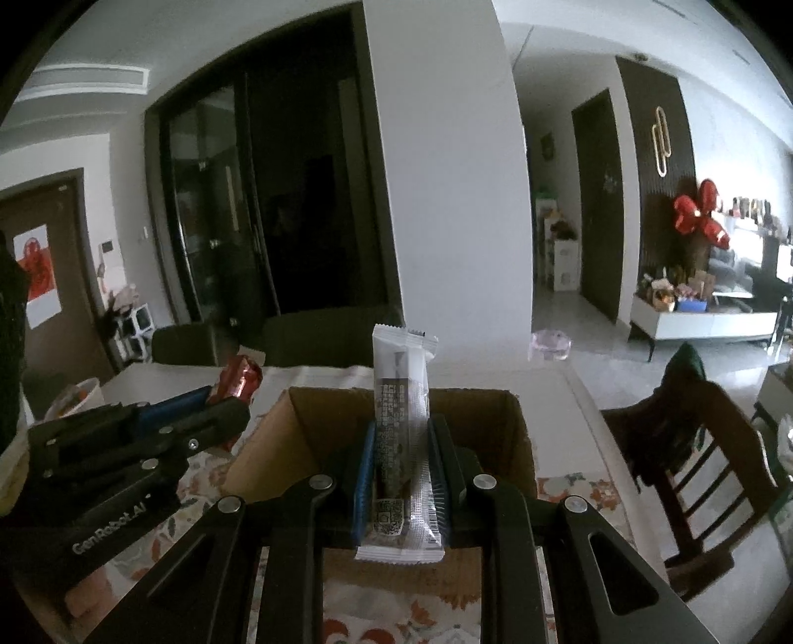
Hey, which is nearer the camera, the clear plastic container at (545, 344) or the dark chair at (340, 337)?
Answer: dark chair
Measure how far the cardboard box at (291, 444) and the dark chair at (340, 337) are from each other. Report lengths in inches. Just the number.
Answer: 15.7
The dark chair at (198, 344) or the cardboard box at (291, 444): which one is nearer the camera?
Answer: cardboard box
